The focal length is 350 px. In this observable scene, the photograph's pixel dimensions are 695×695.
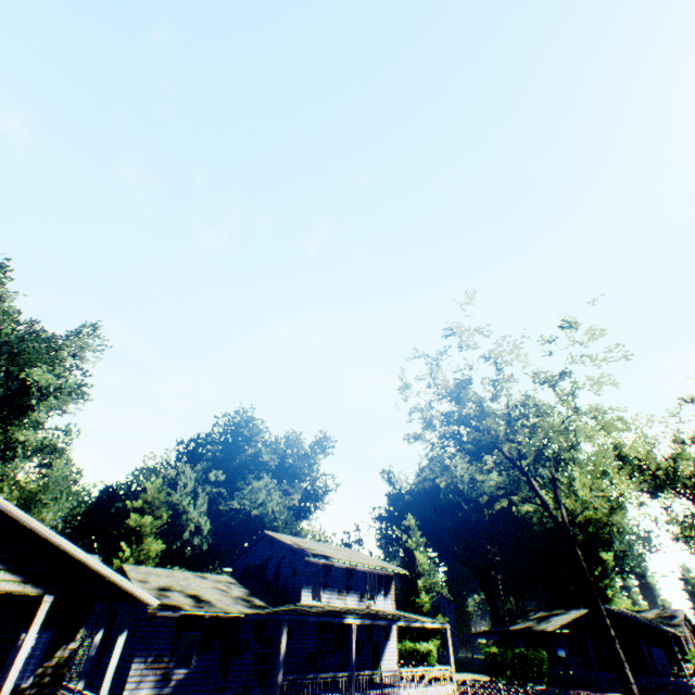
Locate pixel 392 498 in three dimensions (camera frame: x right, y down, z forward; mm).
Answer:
(9289, 31224, 71625)

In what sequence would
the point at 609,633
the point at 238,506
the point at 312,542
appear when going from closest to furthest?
1. the point at 609,633
2. the point at 312,542
3. the point at 238,506

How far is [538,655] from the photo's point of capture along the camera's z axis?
35.1m

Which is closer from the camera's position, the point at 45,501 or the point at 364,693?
the point at 364,693

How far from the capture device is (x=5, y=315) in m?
32.9

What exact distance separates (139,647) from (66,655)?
4.43 meters

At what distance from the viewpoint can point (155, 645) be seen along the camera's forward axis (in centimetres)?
1764

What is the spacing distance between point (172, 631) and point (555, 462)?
90.1 ft

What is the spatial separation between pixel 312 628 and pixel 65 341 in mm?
40123

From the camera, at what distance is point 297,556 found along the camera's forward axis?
26.3 metres

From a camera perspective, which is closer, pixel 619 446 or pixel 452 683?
pixel 452 683

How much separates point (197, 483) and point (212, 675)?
24.7 m

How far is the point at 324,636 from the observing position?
24.3 m

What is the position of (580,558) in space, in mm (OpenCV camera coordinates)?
(14129, 12812, 21078)

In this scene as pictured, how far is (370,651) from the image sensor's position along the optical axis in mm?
26141

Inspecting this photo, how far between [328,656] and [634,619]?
3402 cm

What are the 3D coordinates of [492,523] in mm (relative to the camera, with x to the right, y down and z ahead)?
(28186, 34309, 67562)

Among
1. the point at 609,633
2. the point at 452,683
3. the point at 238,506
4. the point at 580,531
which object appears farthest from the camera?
the point at 580,531

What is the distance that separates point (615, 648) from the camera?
18375mm

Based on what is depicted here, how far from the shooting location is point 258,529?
1751 inches

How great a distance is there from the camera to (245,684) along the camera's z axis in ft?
64.4

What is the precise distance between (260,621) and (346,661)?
7955 mm

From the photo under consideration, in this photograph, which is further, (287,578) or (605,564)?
(605,564)
